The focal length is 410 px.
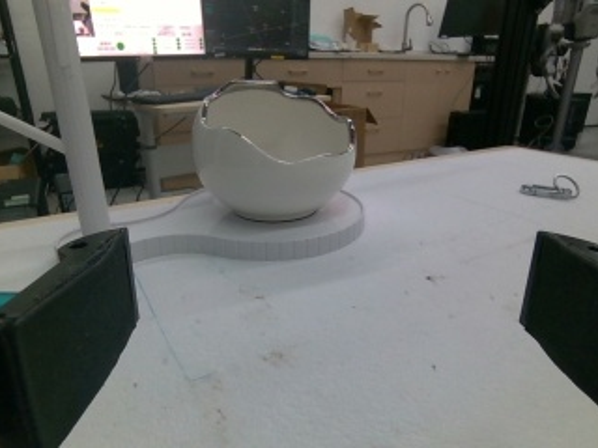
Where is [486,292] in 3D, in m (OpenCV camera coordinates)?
(0.119, 0.043, 0.261)

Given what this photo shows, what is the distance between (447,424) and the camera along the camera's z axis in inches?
6.47

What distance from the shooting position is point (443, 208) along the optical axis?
41.3 cm

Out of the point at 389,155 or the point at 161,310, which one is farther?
the point at 389,155

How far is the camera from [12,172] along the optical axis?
1.931 metres

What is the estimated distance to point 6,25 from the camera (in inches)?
63.30

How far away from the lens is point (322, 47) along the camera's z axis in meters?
2.799

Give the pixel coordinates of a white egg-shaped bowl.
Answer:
[275,155]

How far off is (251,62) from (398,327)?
1.953 meters

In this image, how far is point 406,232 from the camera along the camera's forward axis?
35.3cm

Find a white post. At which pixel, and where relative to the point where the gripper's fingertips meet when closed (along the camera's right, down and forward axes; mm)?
[71,120], offset (-152, -74, 141)

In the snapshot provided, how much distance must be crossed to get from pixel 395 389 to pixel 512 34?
220.0 centimetres

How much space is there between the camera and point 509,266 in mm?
296

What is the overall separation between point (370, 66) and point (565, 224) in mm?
2793

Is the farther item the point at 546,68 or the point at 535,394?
the point at 546,68

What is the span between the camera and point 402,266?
0.293 metres

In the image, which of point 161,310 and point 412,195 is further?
point 412,195

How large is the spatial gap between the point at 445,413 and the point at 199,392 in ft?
0.346

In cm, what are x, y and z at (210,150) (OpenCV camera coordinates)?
(-6.6, -5.4, 29.8)
